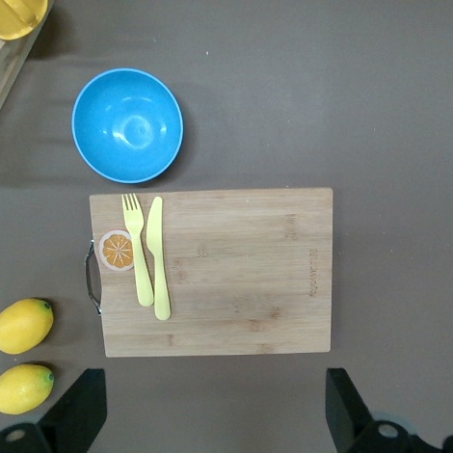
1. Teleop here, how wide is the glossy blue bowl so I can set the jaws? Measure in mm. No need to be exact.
My estimate is 133 mm.
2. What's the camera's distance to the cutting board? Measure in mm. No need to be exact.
The cutting board sits about 517 mm away.
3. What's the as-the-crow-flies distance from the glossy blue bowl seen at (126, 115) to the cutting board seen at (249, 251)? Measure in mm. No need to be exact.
Best guess: 241 mm.
